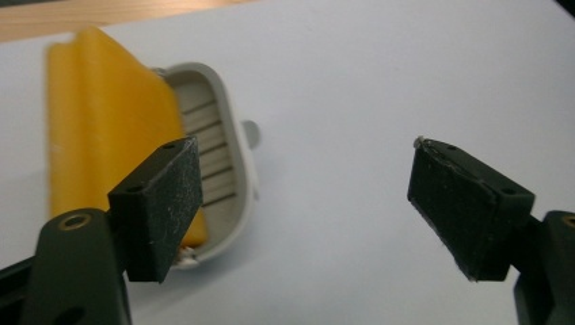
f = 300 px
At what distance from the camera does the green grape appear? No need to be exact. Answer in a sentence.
I can't answer that: there isn't a green grape in the photo.
